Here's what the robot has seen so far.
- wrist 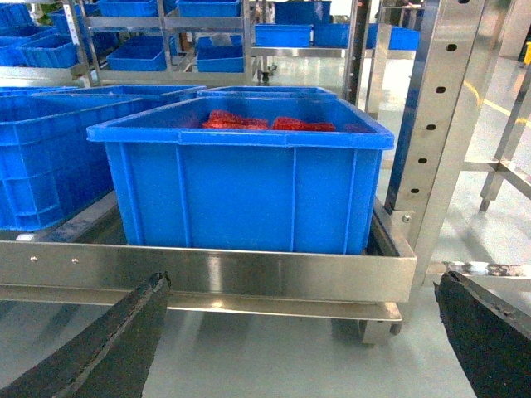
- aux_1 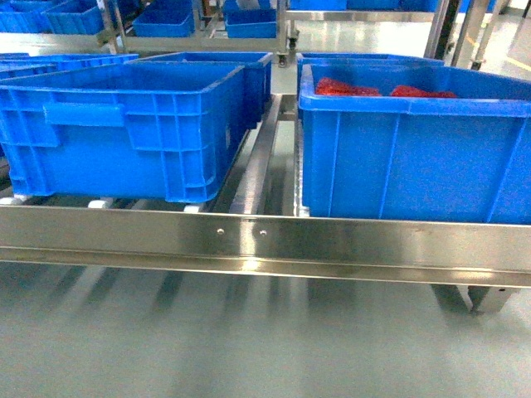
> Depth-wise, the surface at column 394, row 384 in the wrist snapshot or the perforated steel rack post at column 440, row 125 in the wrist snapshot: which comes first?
the perforated steel rack post at column 440, row 125 in the wrist snapshot
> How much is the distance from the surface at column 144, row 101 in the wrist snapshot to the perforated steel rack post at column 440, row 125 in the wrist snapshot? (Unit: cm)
approx. 67.7 centimeters
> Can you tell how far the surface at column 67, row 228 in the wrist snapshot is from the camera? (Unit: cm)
approx. 46.8 centimeters
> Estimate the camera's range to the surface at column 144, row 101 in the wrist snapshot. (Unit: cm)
approx. 82.5 centimeters
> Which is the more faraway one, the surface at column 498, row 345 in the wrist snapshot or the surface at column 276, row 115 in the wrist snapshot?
the surface at column 276, row 115 in the wrist snapshot
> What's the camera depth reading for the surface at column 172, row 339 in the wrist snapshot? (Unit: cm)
approx. 73.5 centimeters
